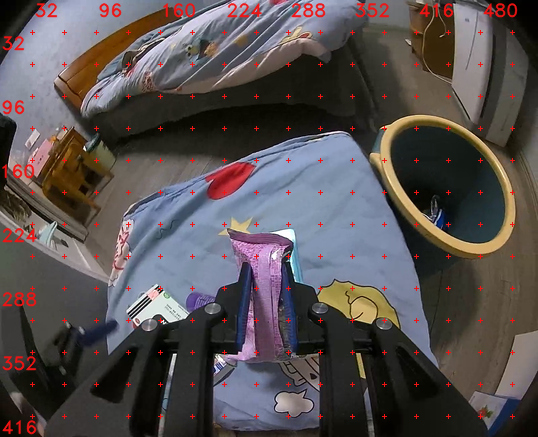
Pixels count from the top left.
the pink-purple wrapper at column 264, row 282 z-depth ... 120 millimeters
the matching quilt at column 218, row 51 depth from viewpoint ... 451 millimeters
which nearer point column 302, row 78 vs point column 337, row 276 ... point column 337, row 276
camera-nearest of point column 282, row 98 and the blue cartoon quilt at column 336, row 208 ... the blue cartoon quilt at column 336, row 208
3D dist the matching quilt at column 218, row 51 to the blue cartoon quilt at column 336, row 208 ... 576 millimeters
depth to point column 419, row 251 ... 227 millimeters
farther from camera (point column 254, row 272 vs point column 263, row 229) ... point column 263, row 229
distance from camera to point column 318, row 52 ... 270 millimeters
